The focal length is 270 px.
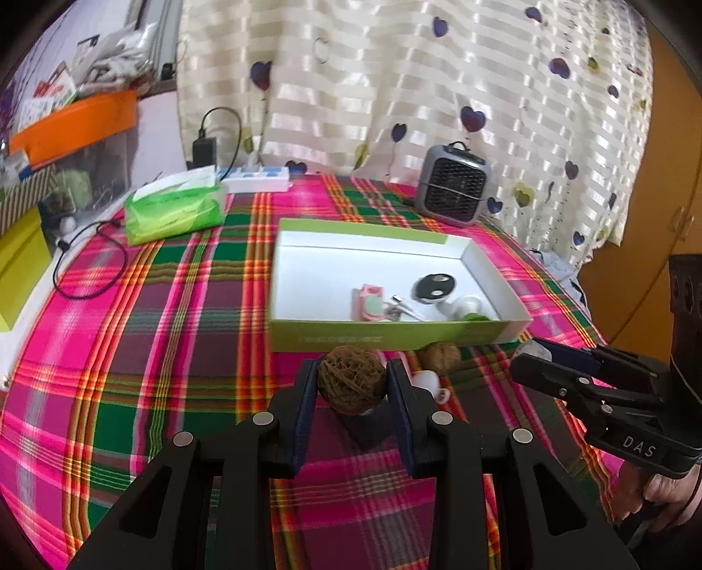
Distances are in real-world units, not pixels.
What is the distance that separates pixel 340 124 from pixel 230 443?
1.787ft

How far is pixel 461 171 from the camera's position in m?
0.38

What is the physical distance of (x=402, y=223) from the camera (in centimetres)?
40.6

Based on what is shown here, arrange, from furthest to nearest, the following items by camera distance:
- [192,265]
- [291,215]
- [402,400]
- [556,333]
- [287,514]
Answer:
[291,215] > [556,333] > [192,265] > [287,514] > [402,400]

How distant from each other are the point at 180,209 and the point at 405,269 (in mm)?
284

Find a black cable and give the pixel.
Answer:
[90, 293]

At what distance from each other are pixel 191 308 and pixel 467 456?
0.23m

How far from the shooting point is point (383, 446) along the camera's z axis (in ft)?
0.50

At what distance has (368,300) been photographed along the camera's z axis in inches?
8.65

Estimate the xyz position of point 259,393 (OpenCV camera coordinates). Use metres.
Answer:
(-0.061, 0.064, 0.165)

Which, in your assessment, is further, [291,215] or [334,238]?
[291,215]

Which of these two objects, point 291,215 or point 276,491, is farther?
point 291,215

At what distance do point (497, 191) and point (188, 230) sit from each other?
67.7cm

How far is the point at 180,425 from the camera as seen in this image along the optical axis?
0.13 m

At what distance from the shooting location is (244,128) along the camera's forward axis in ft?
1.33

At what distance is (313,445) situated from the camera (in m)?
0.15

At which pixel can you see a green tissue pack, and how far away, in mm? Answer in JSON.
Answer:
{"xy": [175, 211], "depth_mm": 268}

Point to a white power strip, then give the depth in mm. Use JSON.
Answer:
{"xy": [256, 179], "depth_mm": 398}

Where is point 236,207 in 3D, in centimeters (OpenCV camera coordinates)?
(-17.0, -13.4, 35.9)

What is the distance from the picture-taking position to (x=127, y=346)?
0.16 m

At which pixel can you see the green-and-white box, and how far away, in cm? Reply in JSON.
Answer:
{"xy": [386, 340], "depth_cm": 20.0}

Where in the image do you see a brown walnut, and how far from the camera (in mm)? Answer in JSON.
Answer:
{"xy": [352, 384], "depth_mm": 107}
